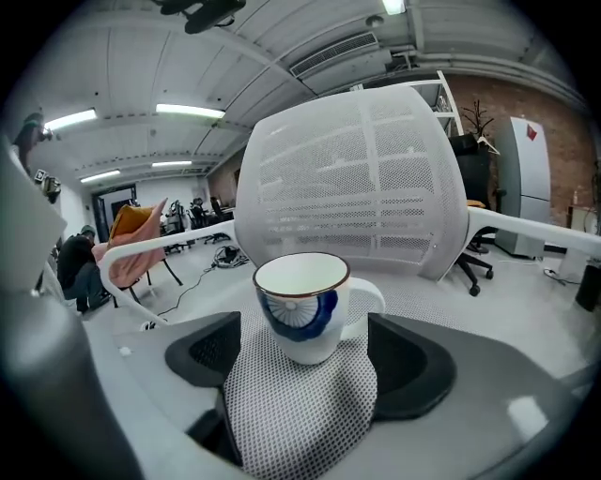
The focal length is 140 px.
[request] How far does the camera sit from the backrest near (x=358, y=177)? Reply in plain English.
[reply] It's roughly 24 cm from the lens.
[request] Is it more than 200 cm from the camera to the point at (x=253, y=271)? Return a boolean.
[reply] false
[request] Tell me whether the point at (x=335, y=152) is closer to the camera than the point at (x=254, y=178). Return a boolean.
[reply] true
[request] Would you say the point at (x=223, y=292) or the point at (x=180, y=242) is farther from the camera? Reply in plain English.
[reply] The point at (x=223, y=292) sits farther back.
